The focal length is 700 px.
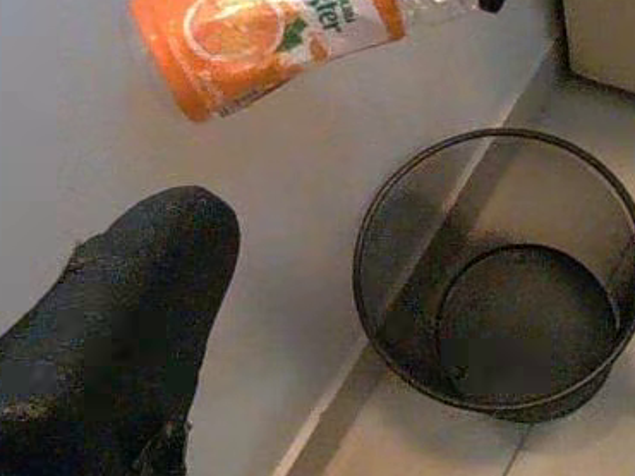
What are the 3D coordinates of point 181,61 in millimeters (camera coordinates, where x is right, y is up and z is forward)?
(-51, 66, 265)

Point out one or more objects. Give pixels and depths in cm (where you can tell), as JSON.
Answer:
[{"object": "bin", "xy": [507, 409]}, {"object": "bottle", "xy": [302, 11], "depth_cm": 25.8}]

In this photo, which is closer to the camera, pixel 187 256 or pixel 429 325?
pixel 187 256

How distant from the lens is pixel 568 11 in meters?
0.792

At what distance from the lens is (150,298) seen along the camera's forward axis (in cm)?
7.8

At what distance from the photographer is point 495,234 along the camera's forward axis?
0.820m

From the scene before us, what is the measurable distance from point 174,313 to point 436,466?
2.534ft

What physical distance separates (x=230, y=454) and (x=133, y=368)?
61.0 cm

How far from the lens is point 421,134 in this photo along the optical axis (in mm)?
661

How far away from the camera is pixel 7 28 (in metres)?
0.322

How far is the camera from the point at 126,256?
8.1cm

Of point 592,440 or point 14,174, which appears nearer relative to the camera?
point 14,174

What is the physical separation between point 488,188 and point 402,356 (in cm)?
21.2

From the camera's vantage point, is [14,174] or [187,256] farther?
[14,174]

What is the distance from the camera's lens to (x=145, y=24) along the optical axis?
26.6cm

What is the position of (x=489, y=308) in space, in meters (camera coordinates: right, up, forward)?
(0.203, -0.083, 0.817)

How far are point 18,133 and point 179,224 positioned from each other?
0.293 meters

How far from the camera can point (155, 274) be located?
80 mm
